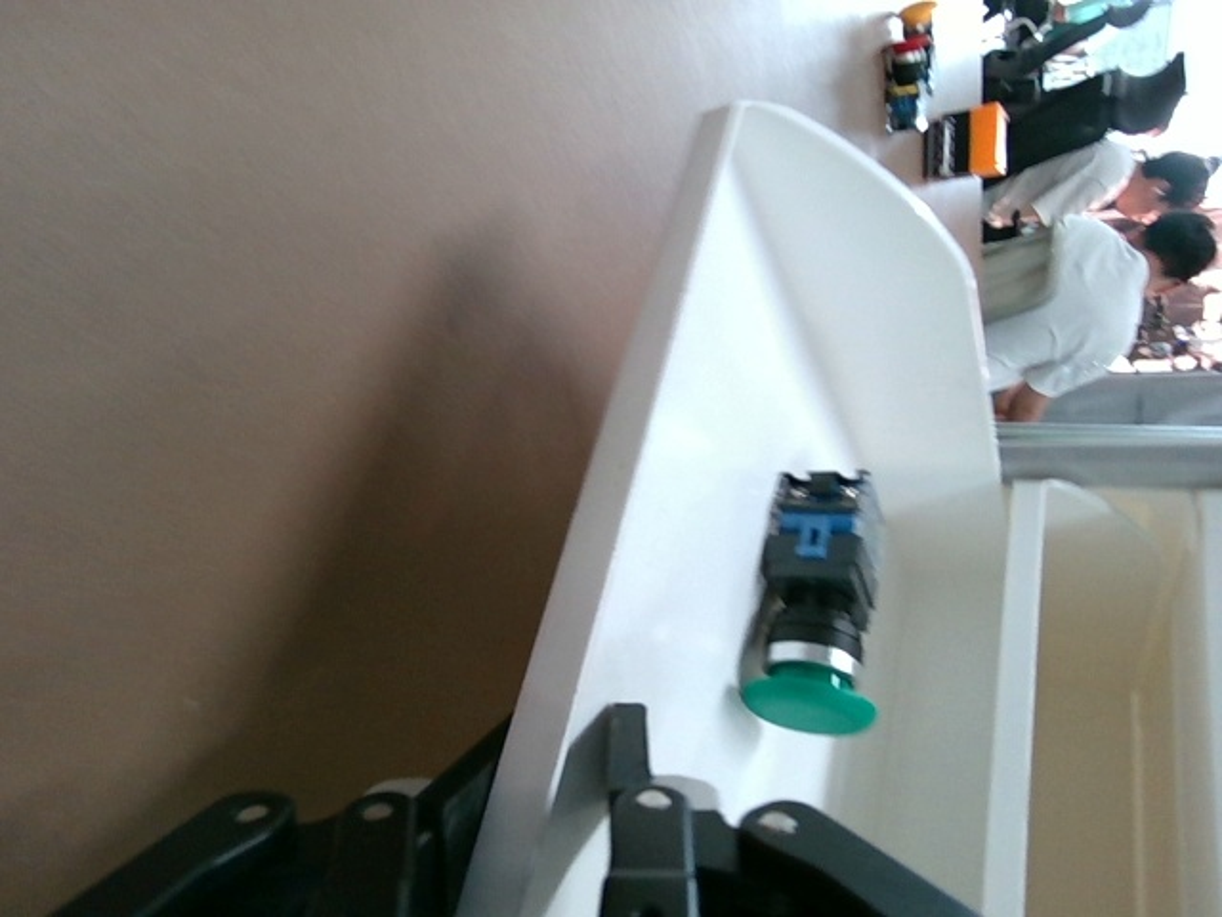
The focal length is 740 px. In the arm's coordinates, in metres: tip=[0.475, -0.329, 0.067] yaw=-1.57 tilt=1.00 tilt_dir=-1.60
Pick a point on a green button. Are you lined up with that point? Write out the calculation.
Green button: pixel (799, 696)
Going straight down, the gripper lands at: (345, 676)
Gap right in the picture: about 0.085 m
Gap up in the picture: about -0.015 m
Picture right, in the arm's axes = (cos(yaw), sin(yaw)) = (cos(-1.57), sin(-1.57)) = (0.001, -1.000)
Picture up, in the arm's axes = (-sin(yaw), cos(yaw)) = (1.000, 0.001)
Move = gap right * picture right + gap up * picture up = 0.085 * (0.001, -1.000) + (-0.015) * (1.000, 0.001) = (-0.015, -0.085) m
Goal = tip + move = (0.475, -0.329) + (-0.015, -0.085) = (0.460, -0.414) m
Distance to move = sqrt((-0.015)^2 + (-0.085)^2) = 0.086 m
Lined up (within 0.02 m)? 0.086 >= 0.02, so no
